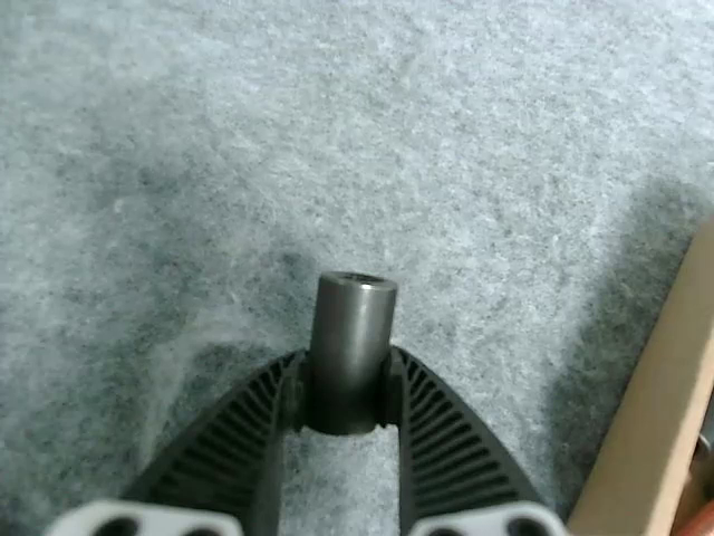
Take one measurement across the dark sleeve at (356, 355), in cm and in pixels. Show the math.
Real size ≈ 1.9 cm
Edges: (310, 349), (385, 359)
Apparent size = √((385 − 310)² + (359 − 349)²) = 76 px
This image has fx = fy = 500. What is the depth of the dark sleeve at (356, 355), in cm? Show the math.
Distance from the camera = focal length × real size ÷ apparent size = 500 × 1.9 ÷ 76 = 12.5 cm
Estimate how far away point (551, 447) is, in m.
0.171
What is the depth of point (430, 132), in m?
0.233
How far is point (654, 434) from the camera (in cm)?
14.7
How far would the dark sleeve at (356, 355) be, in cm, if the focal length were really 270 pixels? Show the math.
Distance from the camera = focal length × real size ÷ apparent size = 270 × 1.9 ÷ 76 = 6.8 cm
